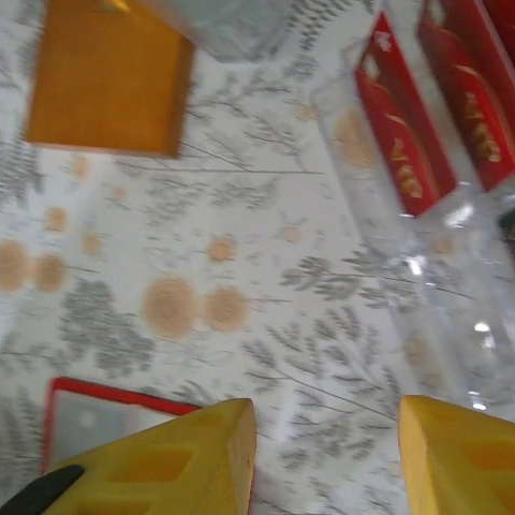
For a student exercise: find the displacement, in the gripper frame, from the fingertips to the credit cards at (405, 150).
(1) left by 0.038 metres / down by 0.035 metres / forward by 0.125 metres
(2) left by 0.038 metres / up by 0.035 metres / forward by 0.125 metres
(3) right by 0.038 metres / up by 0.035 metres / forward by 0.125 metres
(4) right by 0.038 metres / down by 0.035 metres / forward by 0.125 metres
(3)
